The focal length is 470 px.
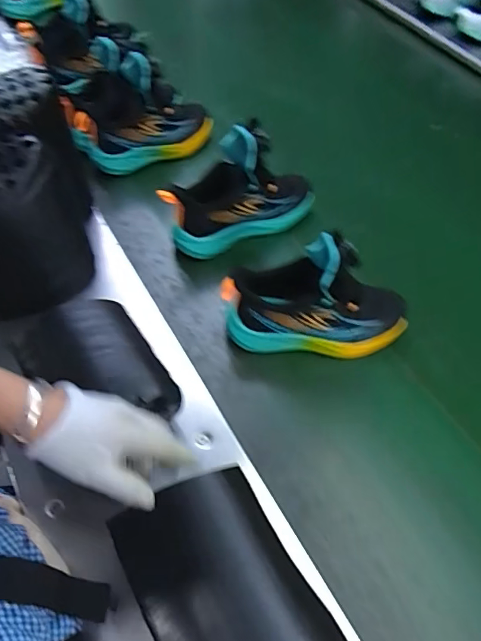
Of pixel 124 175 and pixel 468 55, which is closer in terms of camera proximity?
pixel 124 175

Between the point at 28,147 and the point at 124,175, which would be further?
the point at 124,175

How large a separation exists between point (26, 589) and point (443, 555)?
414 mm

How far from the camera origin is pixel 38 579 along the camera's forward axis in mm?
315

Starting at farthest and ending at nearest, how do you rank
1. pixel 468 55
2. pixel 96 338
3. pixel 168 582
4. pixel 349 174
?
pixel 468 55
pixel 349 174
pixel 96 338
pixel 168 582

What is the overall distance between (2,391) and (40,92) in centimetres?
39.3

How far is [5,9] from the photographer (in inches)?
44.67

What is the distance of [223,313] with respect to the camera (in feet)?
2.14

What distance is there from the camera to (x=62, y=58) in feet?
3.02

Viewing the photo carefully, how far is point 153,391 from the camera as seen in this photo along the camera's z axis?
465mm

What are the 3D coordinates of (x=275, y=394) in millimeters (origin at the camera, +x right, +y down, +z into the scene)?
(40, 99, 578)

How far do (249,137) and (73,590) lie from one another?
0.55 m

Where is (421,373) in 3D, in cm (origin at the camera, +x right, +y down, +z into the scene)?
(22.2, 7.4, 59.8)

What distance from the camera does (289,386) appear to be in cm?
58.5

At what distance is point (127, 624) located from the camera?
394 millimetres

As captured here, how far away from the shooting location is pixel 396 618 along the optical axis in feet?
1.31

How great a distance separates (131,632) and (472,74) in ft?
3.61

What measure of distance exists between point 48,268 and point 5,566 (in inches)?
15.07

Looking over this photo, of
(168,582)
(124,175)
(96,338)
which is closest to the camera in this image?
(168,582)

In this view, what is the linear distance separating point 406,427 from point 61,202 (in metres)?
0.49

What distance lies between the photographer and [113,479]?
325 mm

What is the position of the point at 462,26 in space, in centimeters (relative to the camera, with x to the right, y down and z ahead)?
(40.2, -51.8, 103.3)

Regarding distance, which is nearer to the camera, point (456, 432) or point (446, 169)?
point (456, 432)
